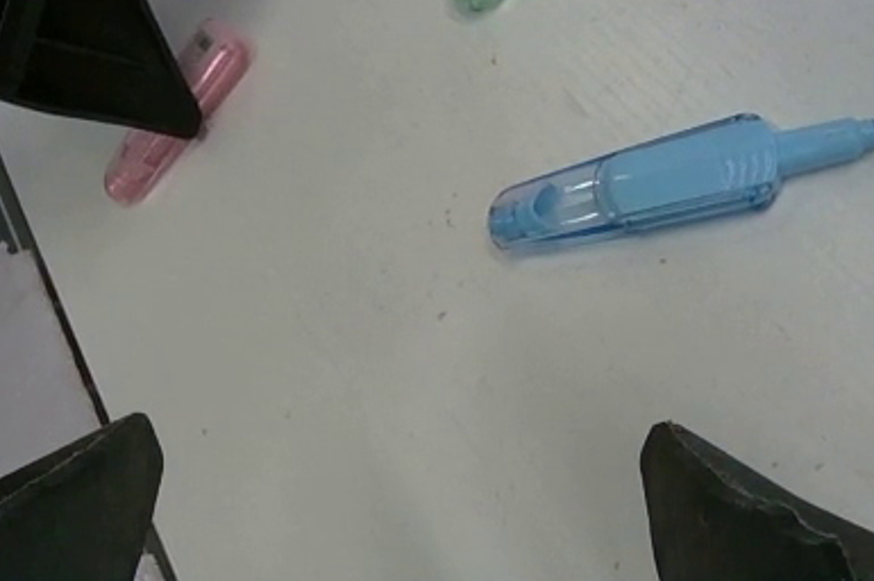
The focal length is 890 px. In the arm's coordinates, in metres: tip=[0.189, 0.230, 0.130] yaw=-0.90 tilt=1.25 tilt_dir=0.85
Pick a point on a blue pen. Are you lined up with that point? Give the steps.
Blue pen: at (720, 169)
Spot straight below the gripper: (609, 519)
Error right in the image ≈ 0.042 m
Error up in the image ≈ 0.090 m
Image right, in the arm's axes = (cos(yaw), sin(yaw)) = (cos(-0.90), sin(-0.90)) = (0.622, -0.783)
Image up, in the arm's axes = (-sin(yaw), cos(yaw)) = (0.783, 0.622)
Move = error right · image right + error up · image up = 0.042 · (0.622, -0.783) + 0.090 · (0.783, 0.622) = (0.097, 0.023) m
Target = tip + move = (0.189, 0.230) + (0.097, 0.023) = (0.286, 0.253) m
Distance to move = √(0.097² + 0.023²) = 0.100 m
Lined up (within 0.02 m)? 0.100 ≥ 0.02, so no
